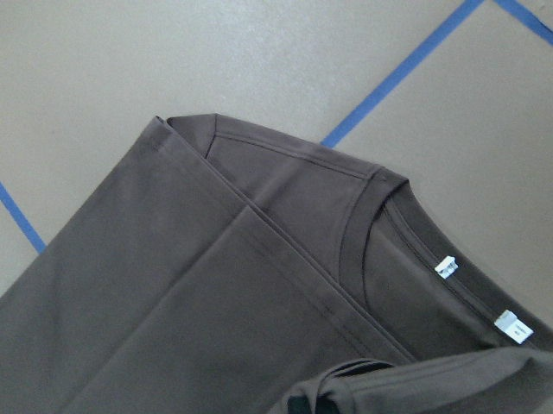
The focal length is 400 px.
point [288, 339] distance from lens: 29 centimeters
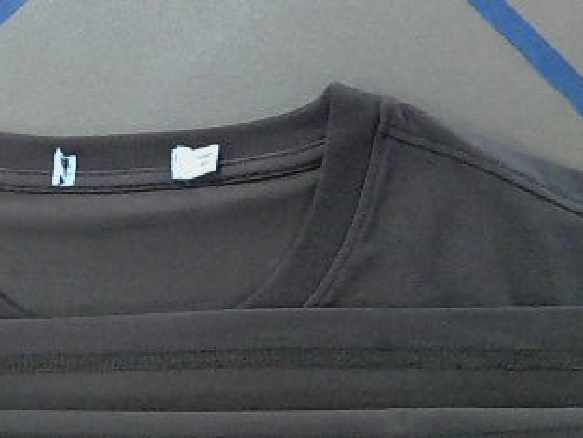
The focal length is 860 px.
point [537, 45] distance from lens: 33 centimeters
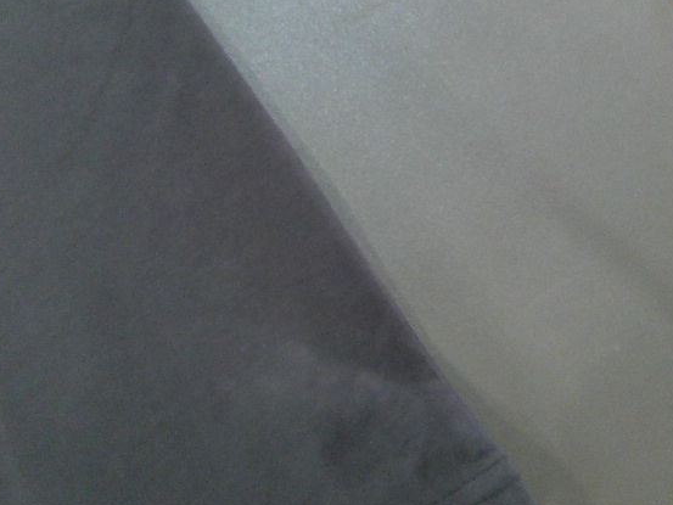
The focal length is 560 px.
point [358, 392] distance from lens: 17 centimeters
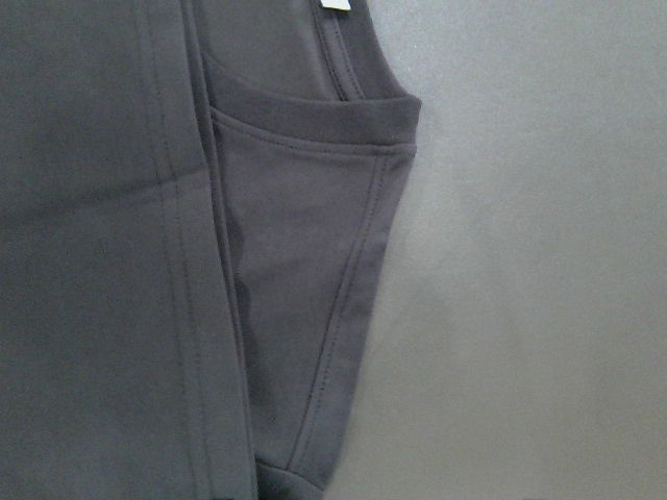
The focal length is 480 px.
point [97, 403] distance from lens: 18 centimeters
